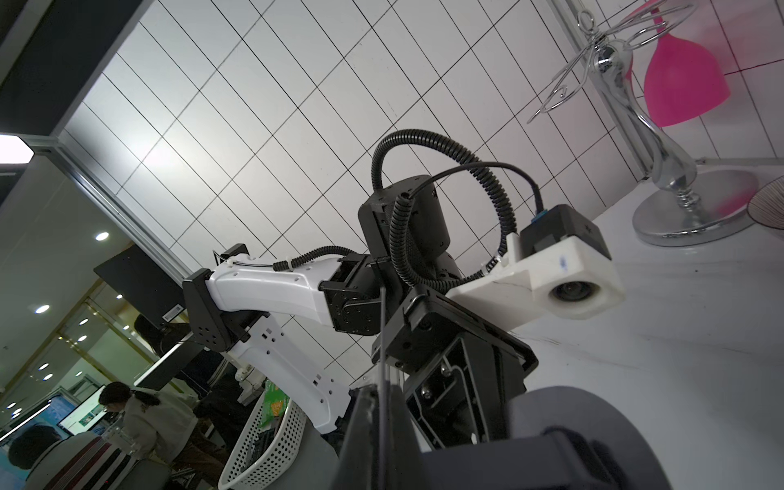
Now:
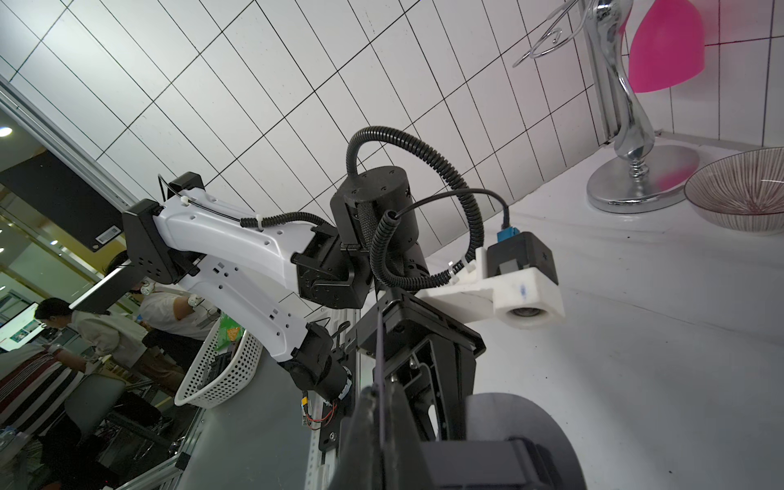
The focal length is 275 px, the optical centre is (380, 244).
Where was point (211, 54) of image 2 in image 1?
[263, 153]
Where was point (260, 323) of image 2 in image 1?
[304, 390]
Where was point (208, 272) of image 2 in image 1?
[257, 338]
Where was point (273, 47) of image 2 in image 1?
[313, 140]
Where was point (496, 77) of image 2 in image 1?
[513, 135]
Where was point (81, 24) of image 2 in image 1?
[171, 147]
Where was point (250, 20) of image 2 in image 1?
[294, 123]
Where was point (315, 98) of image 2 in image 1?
[349, 175]
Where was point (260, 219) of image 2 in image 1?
moved
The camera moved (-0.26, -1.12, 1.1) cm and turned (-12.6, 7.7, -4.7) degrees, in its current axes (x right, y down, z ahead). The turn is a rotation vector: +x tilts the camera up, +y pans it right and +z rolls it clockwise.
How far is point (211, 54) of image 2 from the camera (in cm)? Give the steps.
In image 1: (263, 153)
Lens distortion: small, but non-square pixels can throw off triangulation
Estimated depth: about 52.1 cm
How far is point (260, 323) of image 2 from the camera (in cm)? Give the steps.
In image 1: (304, 390)
Lens distortion: small, but non-square pixels can throw off triangulation
Estimated depth: about 41.0 cm
